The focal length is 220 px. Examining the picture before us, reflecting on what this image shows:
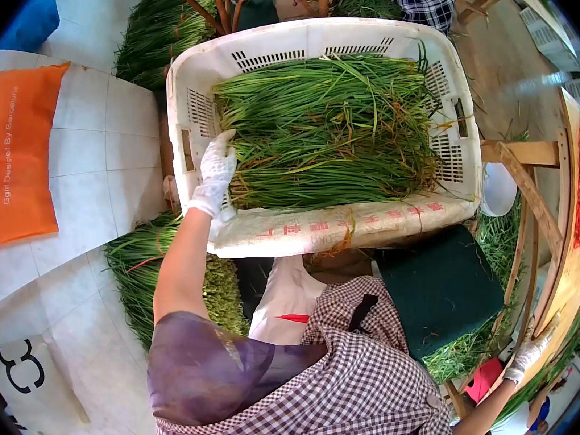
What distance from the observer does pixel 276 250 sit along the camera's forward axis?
42.4 centimetres

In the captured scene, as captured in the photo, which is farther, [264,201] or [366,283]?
[264,201]

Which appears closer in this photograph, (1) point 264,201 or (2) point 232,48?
(2) point 232,48

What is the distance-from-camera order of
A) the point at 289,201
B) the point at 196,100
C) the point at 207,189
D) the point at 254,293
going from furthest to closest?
the point at 254,293
the point at 289,201
the point at 196,100
the point at 207,189

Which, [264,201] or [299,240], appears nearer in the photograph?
[299,240]

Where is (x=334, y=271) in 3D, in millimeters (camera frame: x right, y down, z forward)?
(160, 195, 784)

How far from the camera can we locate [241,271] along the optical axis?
36.01 inches

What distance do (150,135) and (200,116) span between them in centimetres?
36.1

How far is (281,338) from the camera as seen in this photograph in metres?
0.37

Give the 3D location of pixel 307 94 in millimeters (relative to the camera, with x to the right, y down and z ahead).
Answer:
(47, -324, 525)

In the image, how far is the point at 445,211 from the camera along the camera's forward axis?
39.3 centimetres

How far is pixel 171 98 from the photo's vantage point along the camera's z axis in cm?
38.5

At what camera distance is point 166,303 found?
10.70 inches

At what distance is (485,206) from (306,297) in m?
0.69

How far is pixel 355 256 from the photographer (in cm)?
81.6

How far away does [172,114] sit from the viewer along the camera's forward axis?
1.287ft

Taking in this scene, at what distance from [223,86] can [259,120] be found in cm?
14.9

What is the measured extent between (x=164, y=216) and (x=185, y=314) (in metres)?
0.52

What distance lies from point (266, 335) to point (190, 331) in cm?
20.3

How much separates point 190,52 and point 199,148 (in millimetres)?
242

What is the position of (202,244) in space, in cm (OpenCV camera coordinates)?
(-15.7, 4.8, 37.5)

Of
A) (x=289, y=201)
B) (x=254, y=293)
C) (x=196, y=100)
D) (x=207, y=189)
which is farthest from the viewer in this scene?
(x=254, y=293)

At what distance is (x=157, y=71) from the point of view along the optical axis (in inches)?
25.22
